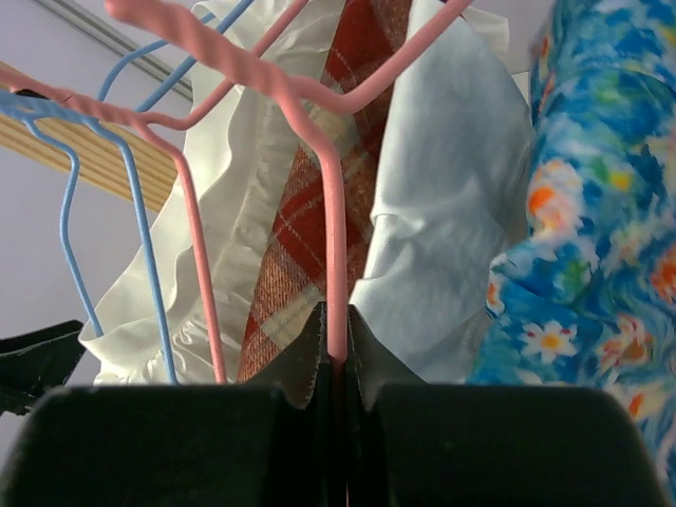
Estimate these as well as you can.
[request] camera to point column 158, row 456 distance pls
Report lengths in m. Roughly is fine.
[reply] Approximately 0.03 meters.
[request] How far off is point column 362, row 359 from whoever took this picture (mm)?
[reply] 94 millimeters, roughly.
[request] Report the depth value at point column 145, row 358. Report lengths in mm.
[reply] Roughly 255 millimeters.
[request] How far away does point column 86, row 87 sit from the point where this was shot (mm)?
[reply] 749 millimeters, roughly.
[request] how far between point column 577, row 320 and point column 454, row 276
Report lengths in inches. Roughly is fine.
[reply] Around 4 inches, point to point.
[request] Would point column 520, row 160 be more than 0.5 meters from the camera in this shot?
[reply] No.
